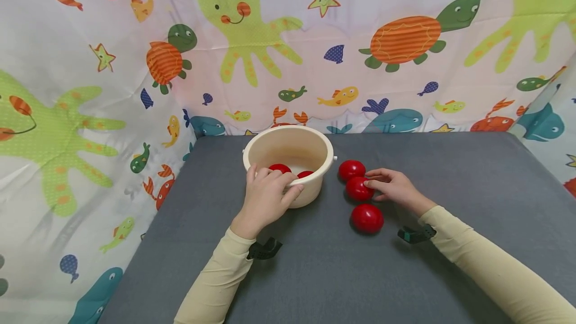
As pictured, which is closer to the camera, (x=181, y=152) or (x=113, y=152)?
(x=113, y=152)

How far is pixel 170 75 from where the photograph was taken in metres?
0.623

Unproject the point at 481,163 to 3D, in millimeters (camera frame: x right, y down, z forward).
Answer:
(526, 4, 590)

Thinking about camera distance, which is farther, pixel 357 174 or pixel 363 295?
pixel 357 174

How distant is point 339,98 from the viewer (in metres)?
0.629

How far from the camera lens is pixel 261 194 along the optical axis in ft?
1.201

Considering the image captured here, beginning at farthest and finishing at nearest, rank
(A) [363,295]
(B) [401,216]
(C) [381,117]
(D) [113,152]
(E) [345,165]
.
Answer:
(C) [381,117]
(E) [345,165]
(B) [401,216]
(D) [113,152]
(A) [363,295]

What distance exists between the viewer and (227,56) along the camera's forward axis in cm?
56.8

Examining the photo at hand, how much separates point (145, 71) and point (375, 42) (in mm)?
541

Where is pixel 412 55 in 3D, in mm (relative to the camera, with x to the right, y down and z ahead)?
(304, -284, 526)

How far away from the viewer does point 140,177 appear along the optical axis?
521 mm

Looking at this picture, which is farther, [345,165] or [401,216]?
[345,165]

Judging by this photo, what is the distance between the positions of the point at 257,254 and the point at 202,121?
57.6cm

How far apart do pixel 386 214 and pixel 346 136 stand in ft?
1.028

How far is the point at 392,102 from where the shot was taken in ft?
2.055

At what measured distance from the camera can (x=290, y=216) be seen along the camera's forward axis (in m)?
0.529

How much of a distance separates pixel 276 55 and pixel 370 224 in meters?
0.497

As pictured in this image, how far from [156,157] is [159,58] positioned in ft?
0.926

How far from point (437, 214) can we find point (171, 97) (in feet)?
2.311

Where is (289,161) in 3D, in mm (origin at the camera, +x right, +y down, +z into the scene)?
(8, -1, 593)

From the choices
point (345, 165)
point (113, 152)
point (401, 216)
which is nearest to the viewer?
point (113, 152)

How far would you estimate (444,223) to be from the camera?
37.1 centimetres

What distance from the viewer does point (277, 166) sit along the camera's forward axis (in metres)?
0.577
